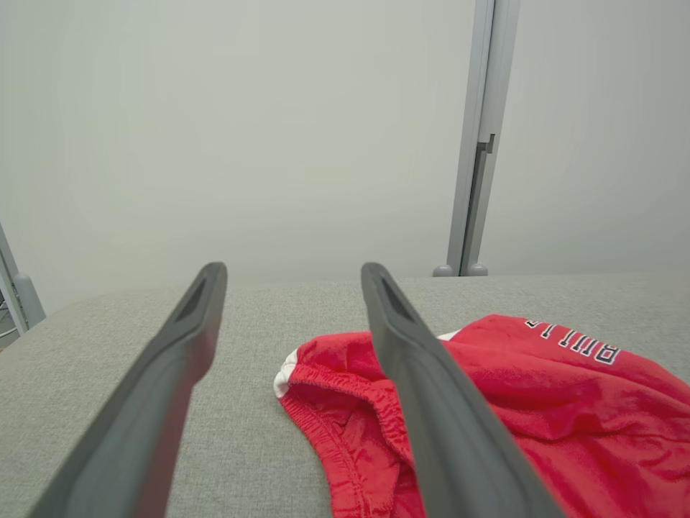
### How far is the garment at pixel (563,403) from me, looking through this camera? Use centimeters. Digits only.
22.7

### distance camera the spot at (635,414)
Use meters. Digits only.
0.218

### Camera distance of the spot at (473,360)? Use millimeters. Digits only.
249

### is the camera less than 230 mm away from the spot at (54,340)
No.

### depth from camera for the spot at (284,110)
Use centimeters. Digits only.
61.2

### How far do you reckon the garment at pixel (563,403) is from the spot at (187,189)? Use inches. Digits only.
25.9

